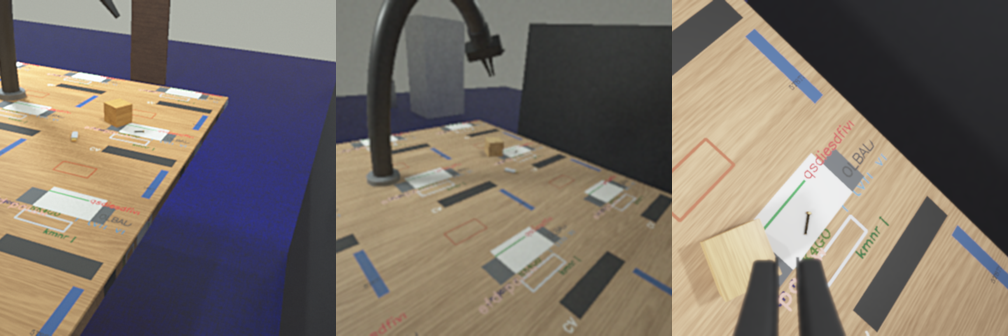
Distance from camera to the cube at (736, 256): does it exceed 13 centimeters?
Answer: yes
does the surface at (926, 7) exceed 30 centimeters in distance from the camera
Answer: yes
At what distance from the camera does the bolt at (807, 221) appear? Answer in cm.
Answer: 40.0
